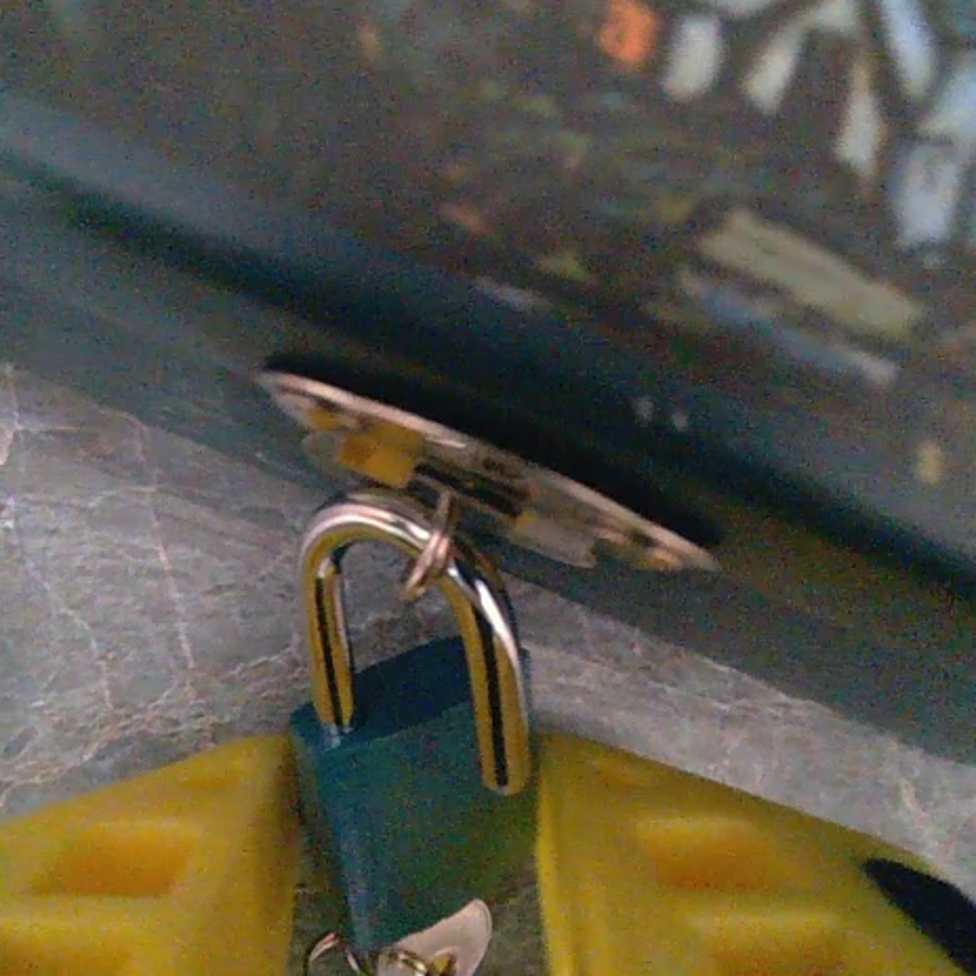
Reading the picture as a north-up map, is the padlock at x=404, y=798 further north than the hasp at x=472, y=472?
no
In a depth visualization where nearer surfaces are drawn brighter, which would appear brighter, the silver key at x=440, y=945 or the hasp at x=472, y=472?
the hasp
